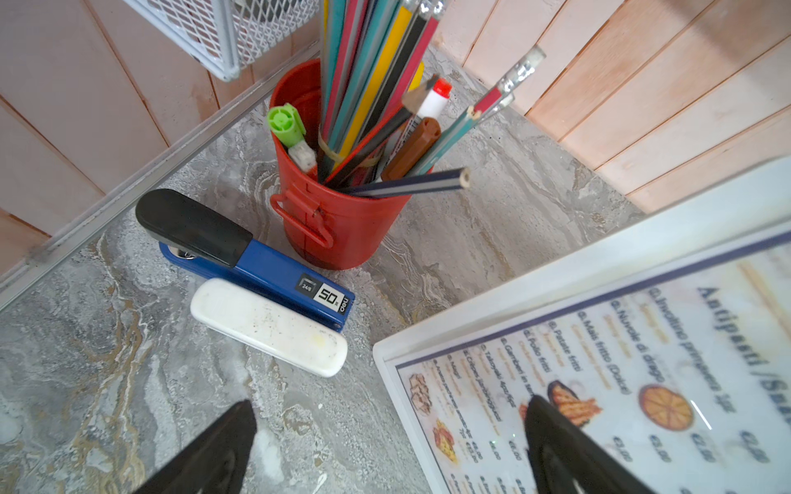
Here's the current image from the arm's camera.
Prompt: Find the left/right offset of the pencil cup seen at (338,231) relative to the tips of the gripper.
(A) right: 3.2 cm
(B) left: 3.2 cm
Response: B

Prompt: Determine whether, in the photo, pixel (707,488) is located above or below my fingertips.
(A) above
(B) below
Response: B

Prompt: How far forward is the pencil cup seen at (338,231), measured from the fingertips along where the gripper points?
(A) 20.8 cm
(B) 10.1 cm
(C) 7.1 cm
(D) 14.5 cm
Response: B

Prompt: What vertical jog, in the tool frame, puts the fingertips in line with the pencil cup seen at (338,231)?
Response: up: 2.0 cm

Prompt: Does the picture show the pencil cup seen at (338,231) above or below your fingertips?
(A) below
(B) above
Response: B

